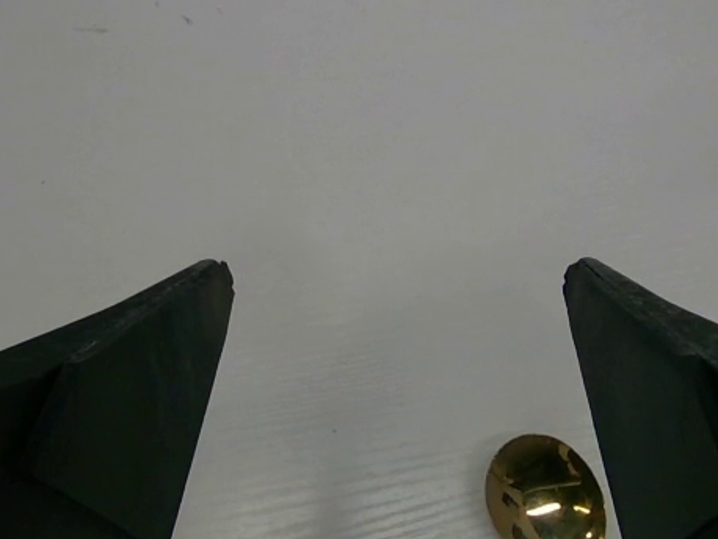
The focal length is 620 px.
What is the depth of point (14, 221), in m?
0.289
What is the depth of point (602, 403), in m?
0.128
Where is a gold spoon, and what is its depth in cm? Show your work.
Pixel: (544, 494)
Endpoints: (491, 519), (602, 496)
Span in the image = √((602 − 491)² + (519 − 496)²) = 113 px
True span ≈ 3.8 cm
Depth = focal length × true span ÷ span in the image = 620 × 3.8 ÷ 113 = 20.8 cm
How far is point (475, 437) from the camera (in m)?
0.234
